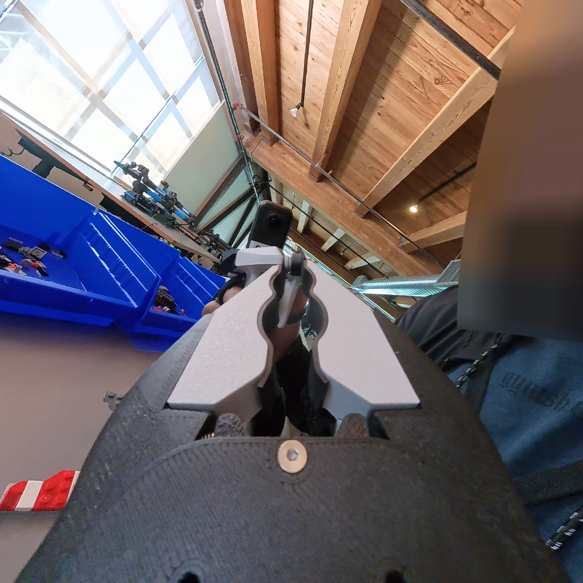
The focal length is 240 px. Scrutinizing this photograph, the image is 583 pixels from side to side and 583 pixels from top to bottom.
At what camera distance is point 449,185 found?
3294 mm

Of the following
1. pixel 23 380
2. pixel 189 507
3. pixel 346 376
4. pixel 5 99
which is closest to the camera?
pixel 189 507

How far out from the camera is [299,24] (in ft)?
9.151

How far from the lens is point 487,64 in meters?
1.532

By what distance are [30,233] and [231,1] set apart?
4.062 metres

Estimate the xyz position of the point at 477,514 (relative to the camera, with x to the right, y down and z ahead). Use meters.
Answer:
(0.033, 0.039, 0.043)

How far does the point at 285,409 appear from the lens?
32.4cm

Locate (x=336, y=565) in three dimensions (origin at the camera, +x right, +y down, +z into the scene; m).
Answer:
(0.007, 0.042, 0.038)

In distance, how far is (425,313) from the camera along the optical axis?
0.383m

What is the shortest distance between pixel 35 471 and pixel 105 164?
4.031m

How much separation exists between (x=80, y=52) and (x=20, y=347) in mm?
3402

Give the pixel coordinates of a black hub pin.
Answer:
[296,263]

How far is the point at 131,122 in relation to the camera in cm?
303.3

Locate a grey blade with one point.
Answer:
(288, 298)

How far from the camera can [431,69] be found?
2.288 m

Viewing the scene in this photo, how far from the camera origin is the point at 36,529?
0.148m

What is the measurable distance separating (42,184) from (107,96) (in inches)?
129.82

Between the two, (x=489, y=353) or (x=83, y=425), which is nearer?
(x=83, y=425)

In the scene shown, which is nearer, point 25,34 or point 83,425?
point 83,425
